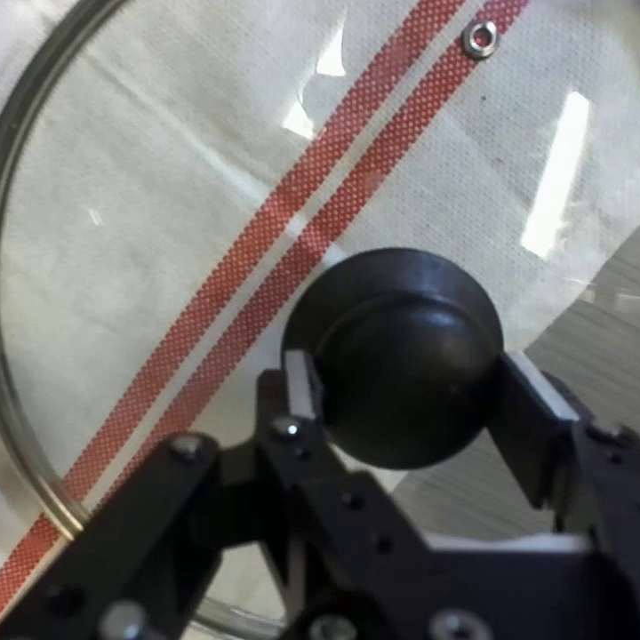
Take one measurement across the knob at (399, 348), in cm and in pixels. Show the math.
Physical span ~ 5.8 cm
Opposite edges: (350, 257), (456, 453)
Span in the image = sqrt((456 - 350)**2 + (453 - 257)**2) = 223 px
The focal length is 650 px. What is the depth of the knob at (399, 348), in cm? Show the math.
Depth = focal length * physical span / span in the image = 650 * 5.8 / 223 = 16.9 cm
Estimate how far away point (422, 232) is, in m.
0.204
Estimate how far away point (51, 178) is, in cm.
20.0
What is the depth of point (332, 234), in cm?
20.4
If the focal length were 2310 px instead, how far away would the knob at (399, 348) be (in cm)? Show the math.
Depth = focal length * physical span / span in the image = 2310 * 5.8 / 223 = 60.1 cm
